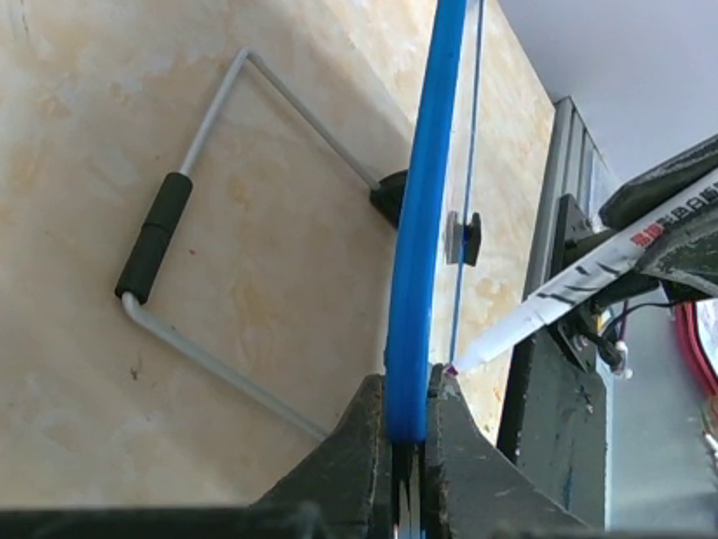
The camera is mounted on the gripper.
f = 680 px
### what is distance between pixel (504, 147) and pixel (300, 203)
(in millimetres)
308 millimetres

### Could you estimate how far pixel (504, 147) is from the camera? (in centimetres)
57.6 centimetres

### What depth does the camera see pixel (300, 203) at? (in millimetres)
317 millimetres

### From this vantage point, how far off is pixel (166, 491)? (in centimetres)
21.0 centimetres

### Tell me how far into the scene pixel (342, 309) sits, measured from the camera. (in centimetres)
31.4 centimetres

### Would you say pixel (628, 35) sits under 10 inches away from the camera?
no

